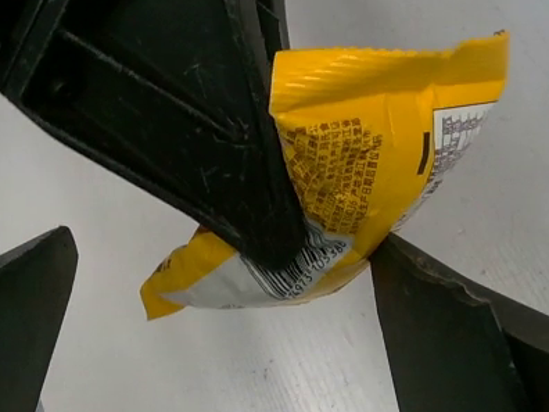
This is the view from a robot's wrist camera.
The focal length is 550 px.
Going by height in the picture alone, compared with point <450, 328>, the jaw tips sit higher.
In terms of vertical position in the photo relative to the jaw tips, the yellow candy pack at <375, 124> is further up.
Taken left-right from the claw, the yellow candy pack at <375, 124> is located 3.1 centimetres right.
